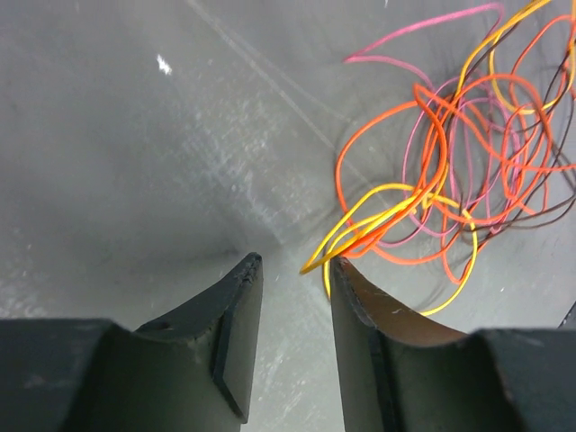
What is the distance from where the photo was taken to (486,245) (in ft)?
0.851

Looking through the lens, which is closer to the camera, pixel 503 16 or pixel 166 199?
pixel 166 199

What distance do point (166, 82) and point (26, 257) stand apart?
0.075 metres

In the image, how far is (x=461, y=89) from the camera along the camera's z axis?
20.4cm

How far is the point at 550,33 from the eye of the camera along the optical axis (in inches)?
9.74

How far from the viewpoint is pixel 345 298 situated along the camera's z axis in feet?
0.333

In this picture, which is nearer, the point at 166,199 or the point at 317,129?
the point at 166,199

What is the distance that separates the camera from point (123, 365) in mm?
41

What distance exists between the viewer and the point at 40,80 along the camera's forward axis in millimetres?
106

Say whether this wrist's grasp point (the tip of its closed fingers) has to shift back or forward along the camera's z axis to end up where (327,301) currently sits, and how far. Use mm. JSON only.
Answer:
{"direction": "forward", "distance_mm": 37}

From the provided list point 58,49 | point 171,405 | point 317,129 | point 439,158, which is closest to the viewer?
point 171,405

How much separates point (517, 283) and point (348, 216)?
21.2 centimetres

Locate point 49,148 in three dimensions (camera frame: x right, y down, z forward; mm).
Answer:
(-77, -22, 111)

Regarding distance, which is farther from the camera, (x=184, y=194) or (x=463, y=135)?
(x=463, y=135)

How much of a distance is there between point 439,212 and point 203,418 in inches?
7.56

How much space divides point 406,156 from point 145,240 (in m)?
0.141

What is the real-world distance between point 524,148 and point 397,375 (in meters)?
0.265

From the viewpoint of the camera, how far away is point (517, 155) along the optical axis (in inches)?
9.93

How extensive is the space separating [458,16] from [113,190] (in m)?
0.201

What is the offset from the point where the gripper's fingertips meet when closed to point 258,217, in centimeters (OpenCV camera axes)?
(-1.6, -1.9, 0.6)

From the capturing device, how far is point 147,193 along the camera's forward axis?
12.9cm

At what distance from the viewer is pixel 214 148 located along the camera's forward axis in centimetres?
13.9

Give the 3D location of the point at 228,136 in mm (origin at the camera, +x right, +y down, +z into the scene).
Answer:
(-26, -32, 140)

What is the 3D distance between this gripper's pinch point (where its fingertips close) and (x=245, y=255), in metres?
0.023

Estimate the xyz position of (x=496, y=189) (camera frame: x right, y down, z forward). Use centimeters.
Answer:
(14.7, -2.0, 25.1)

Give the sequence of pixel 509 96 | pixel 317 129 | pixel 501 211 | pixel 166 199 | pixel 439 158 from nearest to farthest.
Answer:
pixel 166 199, pixel 317 129, pixel 439 158, pixel 509 96, pixel 501 211

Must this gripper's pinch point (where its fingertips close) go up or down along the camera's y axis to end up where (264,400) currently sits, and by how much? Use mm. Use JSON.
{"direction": "down", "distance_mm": 74}
